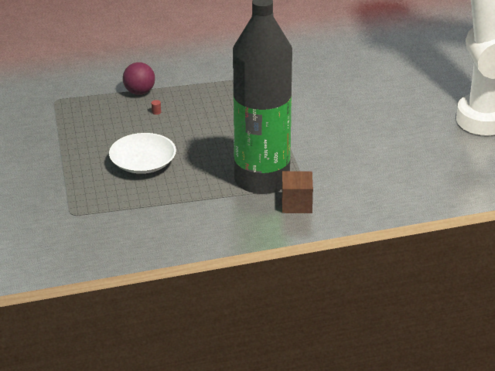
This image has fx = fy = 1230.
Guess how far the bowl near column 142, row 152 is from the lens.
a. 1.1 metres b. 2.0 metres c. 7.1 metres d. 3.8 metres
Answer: b
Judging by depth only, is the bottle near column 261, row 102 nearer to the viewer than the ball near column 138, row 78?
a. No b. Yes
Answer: b
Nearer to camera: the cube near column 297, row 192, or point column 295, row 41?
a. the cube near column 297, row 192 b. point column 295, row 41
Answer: a
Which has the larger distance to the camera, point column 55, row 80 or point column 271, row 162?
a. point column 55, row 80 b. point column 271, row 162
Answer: a
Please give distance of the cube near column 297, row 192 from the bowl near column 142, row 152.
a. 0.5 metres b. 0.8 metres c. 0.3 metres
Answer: c
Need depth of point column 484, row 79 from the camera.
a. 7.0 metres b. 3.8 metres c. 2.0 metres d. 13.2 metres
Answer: c
